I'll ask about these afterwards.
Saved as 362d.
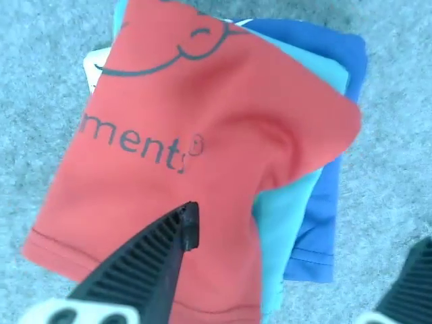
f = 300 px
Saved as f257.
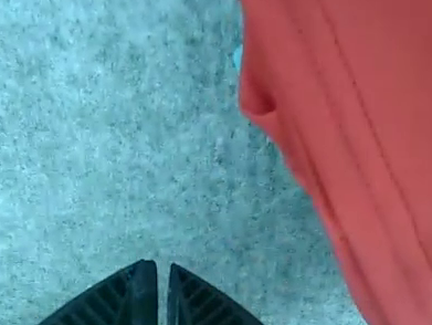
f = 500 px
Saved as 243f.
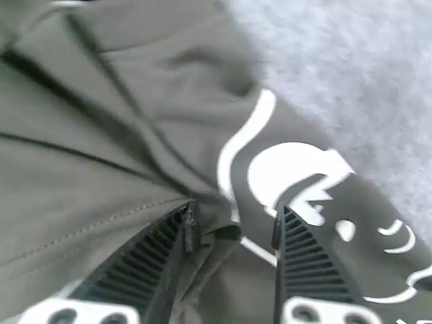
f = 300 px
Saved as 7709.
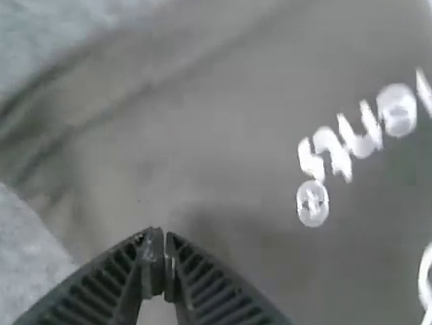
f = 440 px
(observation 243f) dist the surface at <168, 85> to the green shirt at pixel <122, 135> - 1.1 inches
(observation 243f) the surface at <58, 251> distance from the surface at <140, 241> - 2.0 inches
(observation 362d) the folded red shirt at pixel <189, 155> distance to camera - 7.0 inches
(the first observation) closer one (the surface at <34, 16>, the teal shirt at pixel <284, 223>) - The teal shirt at pixel <284, 223>
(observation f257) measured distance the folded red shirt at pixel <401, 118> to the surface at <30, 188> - 5.7 inches
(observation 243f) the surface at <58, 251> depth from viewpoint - 5.1 inches
